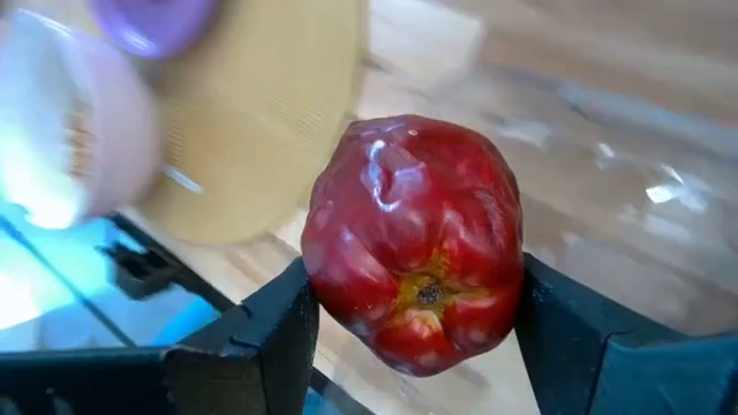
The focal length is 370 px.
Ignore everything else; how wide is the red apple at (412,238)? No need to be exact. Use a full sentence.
The span of the red apple at (412,238) from edge to edge is 5 cm.
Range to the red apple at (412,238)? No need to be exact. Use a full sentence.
The z-distance from the camera to the red apple at (412,238) is 8 cm.
